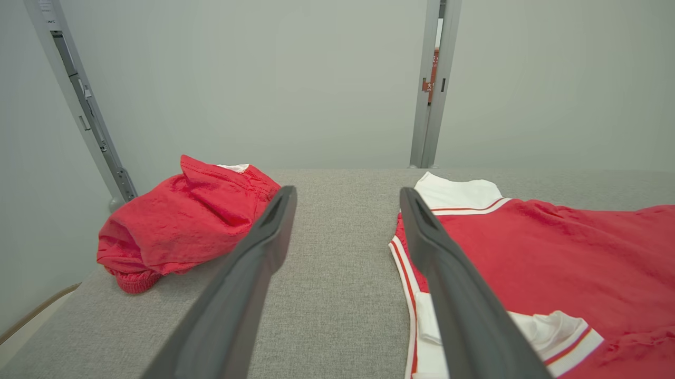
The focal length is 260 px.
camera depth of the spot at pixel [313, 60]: 68.7 centimetres
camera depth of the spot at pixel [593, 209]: 35.9 centimetres
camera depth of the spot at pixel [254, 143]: 80.6 centimetres
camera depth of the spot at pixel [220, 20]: 64.7 centimetres
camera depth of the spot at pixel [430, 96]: 72.6 centimetres
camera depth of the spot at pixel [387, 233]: 32.6 centimetres
